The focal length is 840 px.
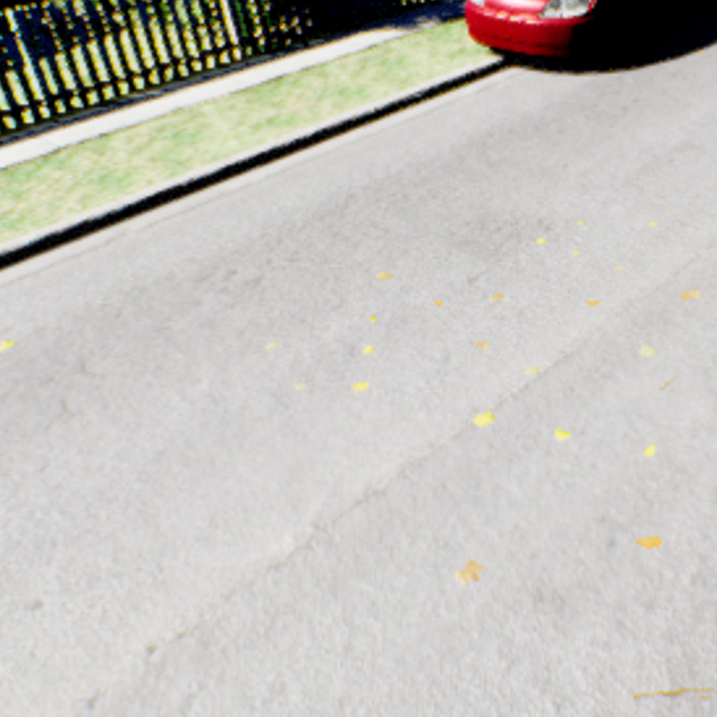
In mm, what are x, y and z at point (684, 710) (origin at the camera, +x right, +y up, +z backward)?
(1143, -1203, -2956)

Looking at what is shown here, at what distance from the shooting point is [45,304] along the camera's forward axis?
21.4 ft

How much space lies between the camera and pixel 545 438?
13.7 ft

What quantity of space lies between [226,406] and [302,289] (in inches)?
48.7

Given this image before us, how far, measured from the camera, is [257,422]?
4825 millimetres

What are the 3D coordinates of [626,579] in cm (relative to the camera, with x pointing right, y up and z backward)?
(110, -88, -343)

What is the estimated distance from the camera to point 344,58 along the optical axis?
1040 cm

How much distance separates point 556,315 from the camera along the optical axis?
16.5 ft

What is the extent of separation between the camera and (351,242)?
6.38 metres

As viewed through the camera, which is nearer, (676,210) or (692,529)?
(692,529)

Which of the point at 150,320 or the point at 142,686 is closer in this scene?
the point at 142,686

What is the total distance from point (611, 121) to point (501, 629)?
5.45 m

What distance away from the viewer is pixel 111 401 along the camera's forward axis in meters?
5.31

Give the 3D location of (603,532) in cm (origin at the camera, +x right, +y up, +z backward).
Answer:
(107, -74, -364)

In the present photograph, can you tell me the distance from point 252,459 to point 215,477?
0.19 m

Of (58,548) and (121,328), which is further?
(121,328)

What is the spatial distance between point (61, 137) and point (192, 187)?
2.55 meters

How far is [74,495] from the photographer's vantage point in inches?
184

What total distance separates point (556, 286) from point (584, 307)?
0.32m

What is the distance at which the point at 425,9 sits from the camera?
12.1m

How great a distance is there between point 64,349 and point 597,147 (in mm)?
4422

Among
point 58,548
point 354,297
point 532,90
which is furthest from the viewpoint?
point 532,90

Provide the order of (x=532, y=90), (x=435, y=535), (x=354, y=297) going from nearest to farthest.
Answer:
(x=435, y=535) < (x=354, y=297) < (x=532, y=90)
